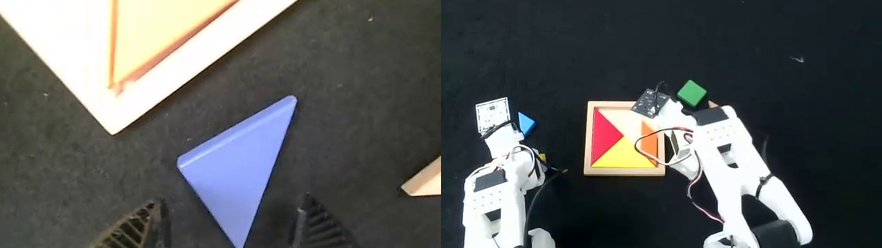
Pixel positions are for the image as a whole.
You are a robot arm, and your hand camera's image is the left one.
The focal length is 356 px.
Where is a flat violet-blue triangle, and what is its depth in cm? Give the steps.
Pixel: (241, 169)
Opposite edges: (195, 147), (269, 175)
Size in pixels = √((269 - 195)² + (175 - 147)²) = 79 px
Real size ≈ 3.1 cm
Distance from the camera = focal length × real size / size in pixels = 356 × 3.1 / 79 = 14.0 cm
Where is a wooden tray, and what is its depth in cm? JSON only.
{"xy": [68, 48], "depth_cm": 11.5}
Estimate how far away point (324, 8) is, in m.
0.116
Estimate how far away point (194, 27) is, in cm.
11.0
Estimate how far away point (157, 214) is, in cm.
11.8
